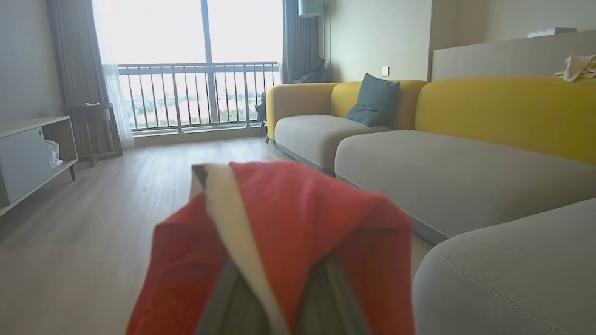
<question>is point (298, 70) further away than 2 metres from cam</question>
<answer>Yep</answer>
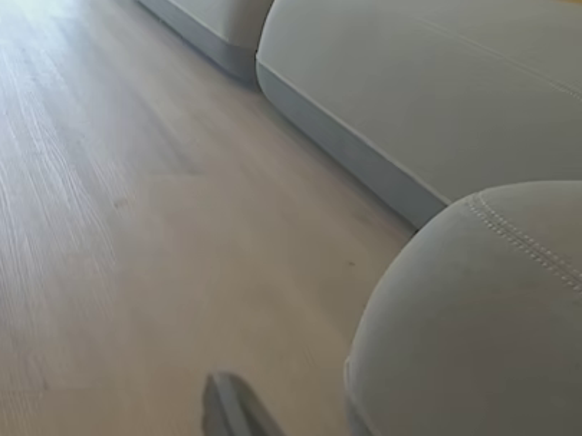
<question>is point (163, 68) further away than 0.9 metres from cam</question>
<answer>Yep</answer>
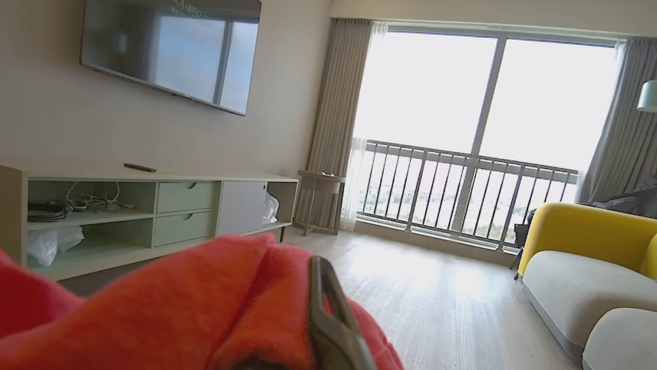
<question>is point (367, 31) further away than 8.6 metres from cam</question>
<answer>Nope</answer>
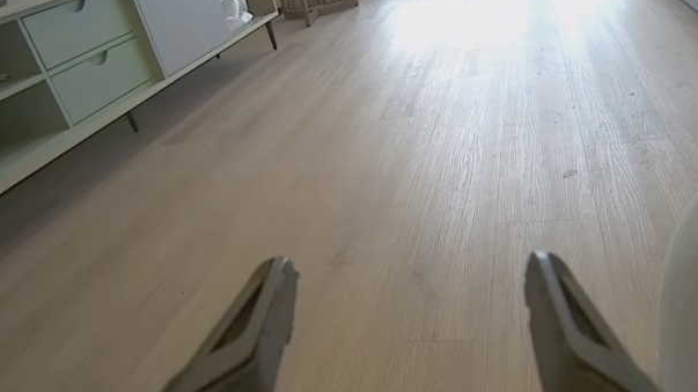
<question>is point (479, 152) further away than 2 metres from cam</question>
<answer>Nope</answer>
